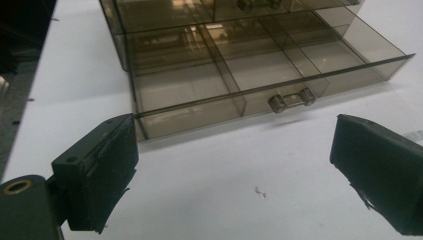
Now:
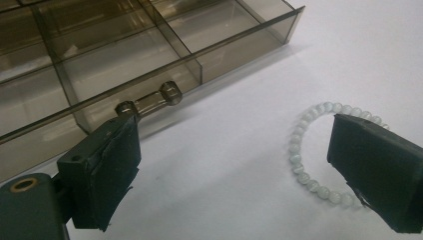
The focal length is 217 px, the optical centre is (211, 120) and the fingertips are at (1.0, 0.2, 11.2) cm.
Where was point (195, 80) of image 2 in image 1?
[319, 93]
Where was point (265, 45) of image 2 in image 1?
[368, 79]
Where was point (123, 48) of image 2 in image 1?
[257, 61]
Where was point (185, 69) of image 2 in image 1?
[317, 83]
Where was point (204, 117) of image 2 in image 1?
[322, 120]
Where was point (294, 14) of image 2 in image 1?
[404, 59]
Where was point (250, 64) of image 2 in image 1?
[356, 91]
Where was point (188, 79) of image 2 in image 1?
[316, 90]
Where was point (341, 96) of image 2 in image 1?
out of view
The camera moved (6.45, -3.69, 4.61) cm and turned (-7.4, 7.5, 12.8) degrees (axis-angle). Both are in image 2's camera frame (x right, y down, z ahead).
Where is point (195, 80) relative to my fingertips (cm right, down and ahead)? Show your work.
Same point in image 1: (319, 93)
Lens distortion: small
Corrected for the turn = (319, 93) rotated by (7.4, -7.5, -12.8) degrees = (277, 46)
Shift in x = 277 - 195 = 82 px
Pixels from centre = 277 - 211 = 66 px
Depth = (focal length * move right - pixels from centre * move ahead) / shift = (217 * 6.45 - 66 * 4.61) / 82 = (1399.65 - 304.26) / 82 = 1095.39 / 82 = 13.4 cm
Right of the camera = (x - centre x) * depth / focal length = (195 - 211) * 13.4 / 217 = -1.0 cm
Down from the camera = (y - centre y) * depth / focal length = (80 - 120) * 13.4 / 217 = -2.5 cm
Offset = (right, down, depth) - fingertips = (-1.0, -2.5, 13.4) - (1.0, 0.2, 11.2) = (-2.0, -2.7, 2.2) cm
Is that point where the fingertips would close? no
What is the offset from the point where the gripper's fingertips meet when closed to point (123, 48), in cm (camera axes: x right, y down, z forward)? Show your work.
Same point in image 1: (257, 61)
Lens distortion: small
Corrected for the turn = (257, 61) rotated by (7.4, -7.5, -12.8) degrees = (212, 25)
Shift in x = 212 - 123 = 89 px
Pixels from centre = 212 - 211 = 1 px
Depth = (focal length * move right - pixels from centre * move ahead) / shift = (217 * 6.45 - 1 * 4.61) / 89 = (1399.65 - 4.61) / 89 = 1395.04 / 89 = 15.7 cm
Right of the camera = (x - centre x) * depth / focal length = (123 - 211) * 15.7 / 217 = -6.4 cm
Down from the camera = (y - centre y) * depth / focal length = (48 - 120) * 15.7 / 217 = -5.2 cm
Offset = (right, down, depth) - fingertips = (-6.4, -5.2, 15.7) - (1.0, 0.2, 11.2) = (-7.4, -5.4, 4.5) cm
Is that point where the fingertips would close? no
